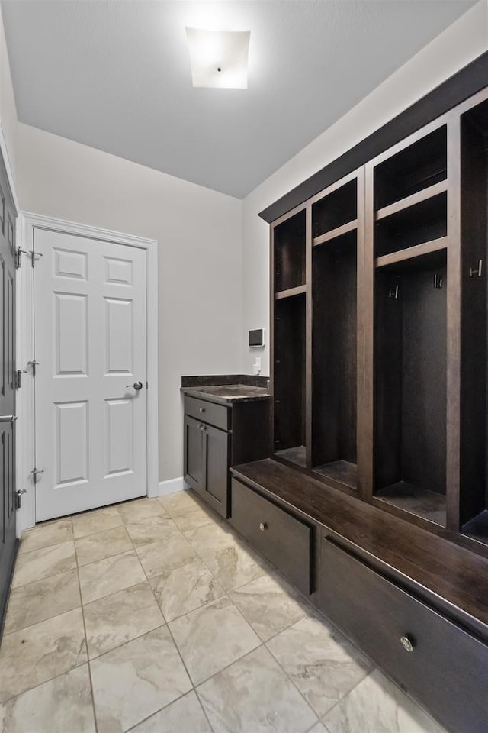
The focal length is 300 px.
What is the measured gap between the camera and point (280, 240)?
7.20 feet

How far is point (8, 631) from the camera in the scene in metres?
1.33

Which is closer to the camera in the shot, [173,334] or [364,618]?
[364,618]

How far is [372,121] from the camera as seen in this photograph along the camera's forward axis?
1882 mm

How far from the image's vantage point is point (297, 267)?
2268 millimetres

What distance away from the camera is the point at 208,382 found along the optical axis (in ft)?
9.41

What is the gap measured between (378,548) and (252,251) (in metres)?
2.59

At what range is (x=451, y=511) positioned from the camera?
1.21 meters

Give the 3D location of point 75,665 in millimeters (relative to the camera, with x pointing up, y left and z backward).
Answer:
(-1156, 651, -1172)

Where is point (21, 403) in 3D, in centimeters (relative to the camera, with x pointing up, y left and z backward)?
(-25, 152, -207)

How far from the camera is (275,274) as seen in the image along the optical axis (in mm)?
2166

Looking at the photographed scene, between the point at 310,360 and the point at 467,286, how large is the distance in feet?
2.76

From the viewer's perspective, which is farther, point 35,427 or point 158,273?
point 158,273

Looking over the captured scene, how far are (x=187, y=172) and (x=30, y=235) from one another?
1.38m

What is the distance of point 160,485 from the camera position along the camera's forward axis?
263 cm

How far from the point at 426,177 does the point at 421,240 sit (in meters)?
0.30

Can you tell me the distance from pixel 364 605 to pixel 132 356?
2.19 m

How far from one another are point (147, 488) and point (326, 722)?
1957 mm

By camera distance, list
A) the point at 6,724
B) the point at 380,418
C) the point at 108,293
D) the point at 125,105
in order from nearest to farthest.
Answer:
the point at 6,724 < the point at 380,418 < the point at 125,105 < the point at 108,293

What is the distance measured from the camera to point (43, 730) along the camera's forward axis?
97cm

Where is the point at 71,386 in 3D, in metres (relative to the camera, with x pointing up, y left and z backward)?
(-0.15, 1.30, -2.28)

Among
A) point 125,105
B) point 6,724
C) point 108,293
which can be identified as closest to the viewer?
point 6,724
